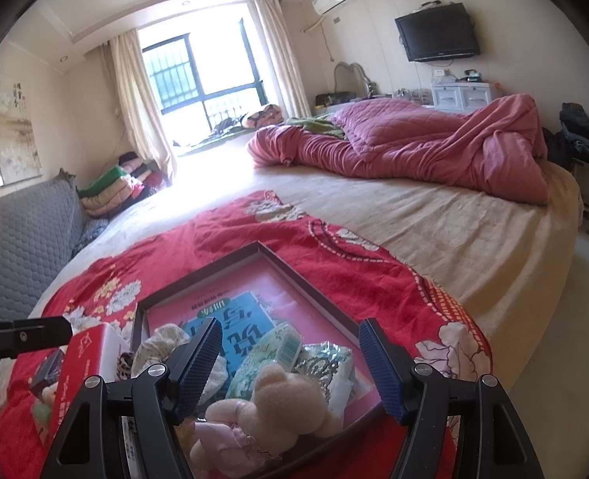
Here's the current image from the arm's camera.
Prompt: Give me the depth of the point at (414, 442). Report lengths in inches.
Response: 1.5 in

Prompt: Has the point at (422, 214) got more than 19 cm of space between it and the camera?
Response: yes

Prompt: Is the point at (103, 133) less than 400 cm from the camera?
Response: yes

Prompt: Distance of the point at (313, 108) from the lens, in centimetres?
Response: 297.7 cm

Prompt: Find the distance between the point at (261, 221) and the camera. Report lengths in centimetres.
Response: 54.3 cm

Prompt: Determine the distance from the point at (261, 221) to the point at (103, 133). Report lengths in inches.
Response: 112.5 in

